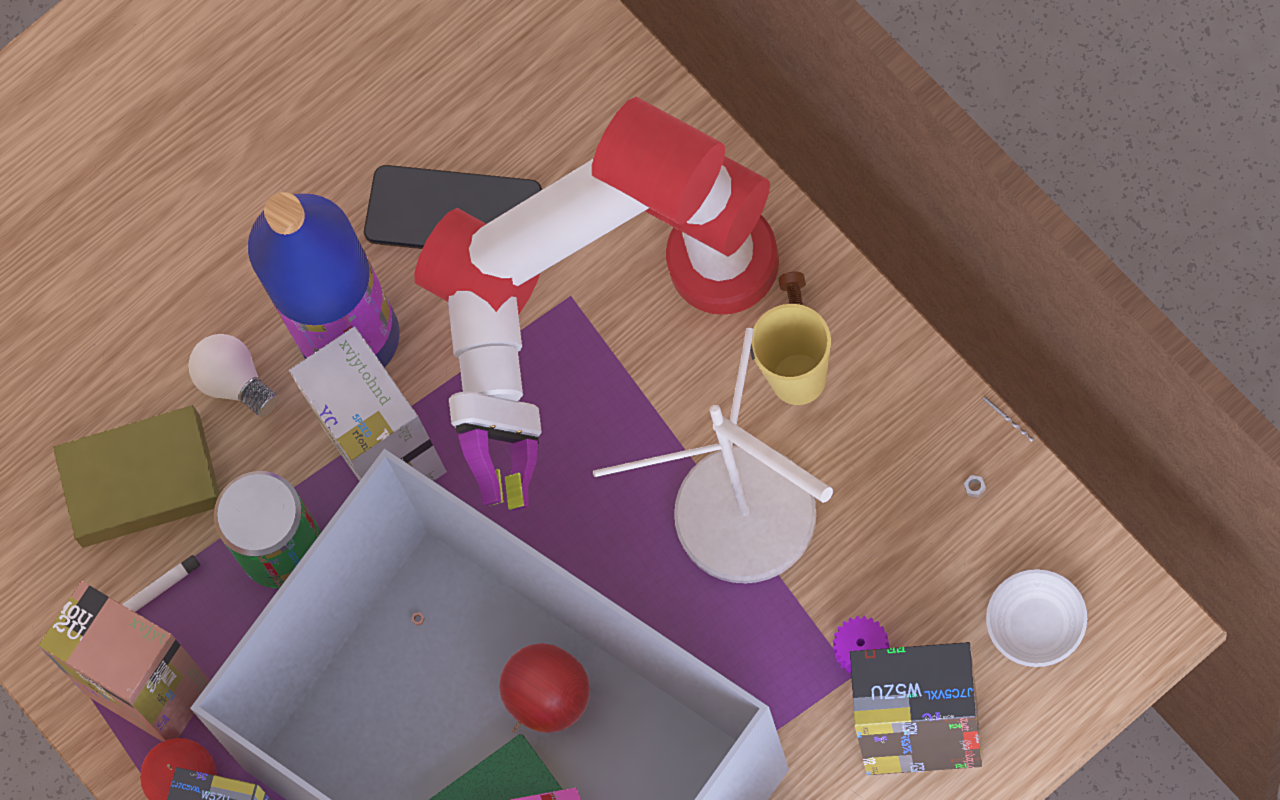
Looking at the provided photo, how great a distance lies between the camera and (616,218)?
3.28m

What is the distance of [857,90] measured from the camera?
11.554ft

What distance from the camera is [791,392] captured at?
3453 mm

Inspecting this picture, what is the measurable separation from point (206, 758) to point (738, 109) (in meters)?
0.91

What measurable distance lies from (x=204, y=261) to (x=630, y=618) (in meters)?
0.60

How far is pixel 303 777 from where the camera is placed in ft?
11.43

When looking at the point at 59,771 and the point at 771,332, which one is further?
the point at 59,771

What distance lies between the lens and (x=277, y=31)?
3.70 m

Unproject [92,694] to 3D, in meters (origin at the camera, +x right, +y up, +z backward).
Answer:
(-0.461, -0.248, -3.487)

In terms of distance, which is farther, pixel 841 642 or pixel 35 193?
pixel 35 193

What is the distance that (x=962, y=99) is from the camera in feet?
15.17

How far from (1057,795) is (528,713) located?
3.616 ft

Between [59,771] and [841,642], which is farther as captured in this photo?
[59,771]

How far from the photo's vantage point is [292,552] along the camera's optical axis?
3.47 m

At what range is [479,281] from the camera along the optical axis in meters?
3.37

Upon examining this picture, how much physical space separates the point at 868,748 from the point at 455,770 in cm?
36.3

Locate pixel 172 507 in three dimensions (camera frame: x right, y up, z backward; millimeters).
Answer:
(-400, -92, -3543)
